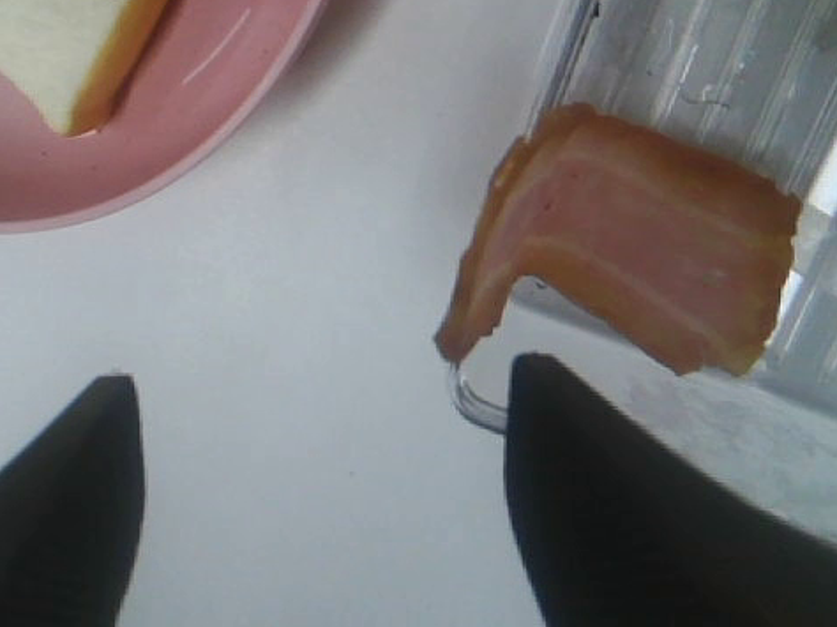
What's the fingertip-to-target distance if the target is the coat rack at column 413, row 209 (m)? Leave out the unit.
not in this picture
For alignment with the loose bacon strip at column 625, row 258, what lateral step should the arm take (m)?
0.07 to the right
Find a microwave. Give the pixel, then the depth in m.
no microwave in view
